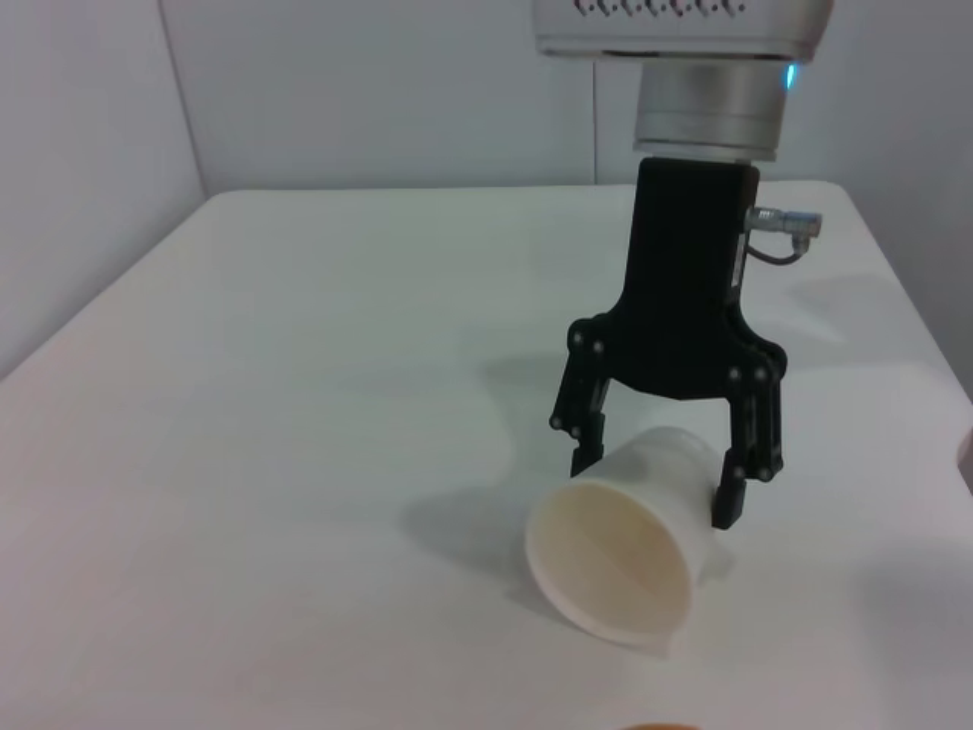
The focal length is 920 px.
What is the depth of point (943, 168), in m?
0.809
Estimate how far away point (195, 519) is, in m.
0.469
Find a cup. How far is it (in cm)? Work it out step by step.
Location: (599, 571)
Endpoints: (574, 624), (689, 433)
Size in the image = sqrt((689 - 574)^2 + (624 - 433)^2) = 223 px
True size ≈ 10.3 cm
Distance from the camera = focal length * true size / size in the image = 920 * 10.3 / 223 = 42.5 cm
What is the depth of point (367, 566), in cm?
43.2
